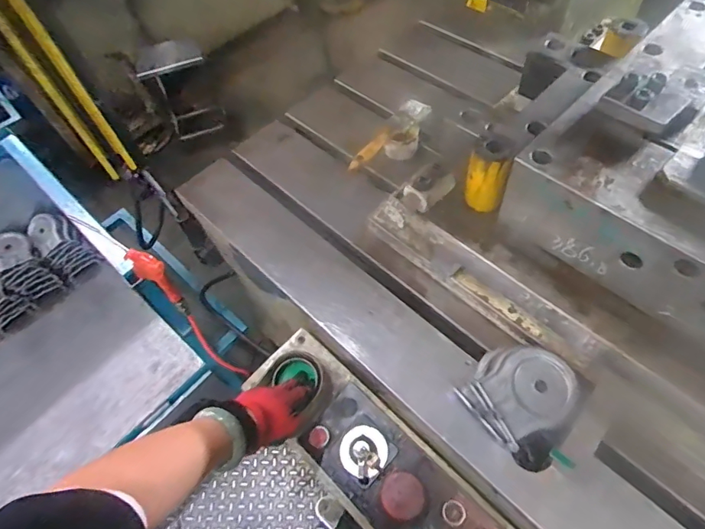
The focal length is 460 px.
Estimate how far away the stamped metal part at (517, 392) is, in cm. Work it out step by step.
Edges: (485, 429), (562, 359)
Physical span ≈ 13.5 cm
Apparent span = √((562 − 485)² + (429 − 359)²) = 104 px
Depth = focal length × physical span ÷ apparent span = 460 × 13.5 ÷ 104 = 59.7 cm
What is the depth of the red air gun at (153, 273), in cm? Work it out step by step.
Edges: (124, 255), (182, 298)
Physical span ≈ 13.4 cm
Apparent span = √((182 − 124)² + (298 − 255)²) = 72 px
Depth = focal length × physical span ÷ apparent span = 460 × 13.4 ÷ 72 = 85.6 cm
